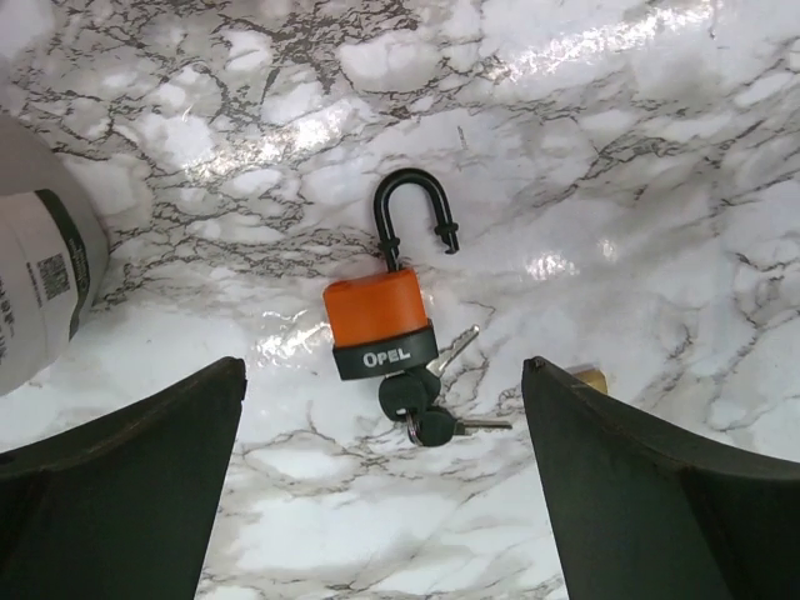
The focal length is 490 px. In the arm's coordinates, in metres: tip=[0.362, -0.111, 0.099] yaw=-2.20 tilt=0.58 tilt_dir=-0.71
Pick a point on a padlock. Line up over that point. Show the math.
Padlock: at (381, 328)
Spot straight below the gripper: (381, 306)
Offset right in the picture ≈ 0.000 m
Offset up in the picture ≈ -0.009 m
Picture right, in the arm's axes = (cos(yaw), sin(yaw)) = (cos(-2.20), sin(-2.20)) = (-0.589, -0.808)
Picture up, in the arm's axes = (-sin(yaw), cos(yaw)) = (0.808, -0.589)
Move = offset right × picture right + offset up × picture up = 0.000 × (-0.589, -0.808) + (-0.009) × (0.808, -0.589) = (-0.007, 0.005) m
Target = tip + move = (0.362, -0.111) + (-0.007, 0.005) = (0.355, -0.106) m
Length of the move = √((-0.007)² + 0.005²) = 0.009 m
Lined up to begin with (within 0.02 m)? 0.009 < 0.02, so yes
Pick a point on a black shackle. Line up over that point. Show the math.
Black shackle: at (445, 228)
Spot straight below the gripper: (381, 306)
Offset right in the picture ≈ 0.029 m
Offset up in the picture ≈ 0.032 m
Picture right, in the arm's axes = (cos(yaw), sin(yaw)) = (cos(-2.20), sin(-2.20)) = (-0.589, -0.808)
Picture up, in the arm's axes = (-sin(yaw), cos(yaw)) = (0.808, -0.589)
Move = offset right × picture right + offset up × picture up = 0.029 × (-0.589, -0.808) + 0.032 × (0.808, -0.589) = (0.009, -0.042) m
Target = tip + move = (0.362, -0.111) + (0.009, -0.042) = (0.371, -0.153) m
Length of the move = √(0.009² + (-0.042)²) = 0.043 m
Lined up to begin with (within 0.02 m)? 0.043 ≥ 0.02, so no
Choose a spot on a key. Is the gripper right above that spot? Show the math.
Key: at (431, 428)
Spot straight below the gripper: (381, 306)
Offset right in the picture ≈ 0.025 m
Offset up in the picture ≈ -0.070 m
Picture right, in the arm's axes = (cos(yaw), sin(yaw)) = (cos(-2.20), sin(-2.20)) = (-0.589, -0.808)
Picture up, in the arm's axes = (-sin(yaw), cos(yaw)) = (0.808, -0.589)
Move = offset right × picture right + offset up × picture up = 0.025 × (-0.589, -0.808) + (-0.070) × (0.808, -0.589) = (-0.071, 0.021) m
Target = tip + move = (0.362, -0.111) + (-0.071, 0.021) = (0.291, -0.090) m
Length of the move = √((-0.071)² + 0.021²) = 0.074 m
Lined up (within 0.02 m)? 0.074 ≥ 0.02, so no
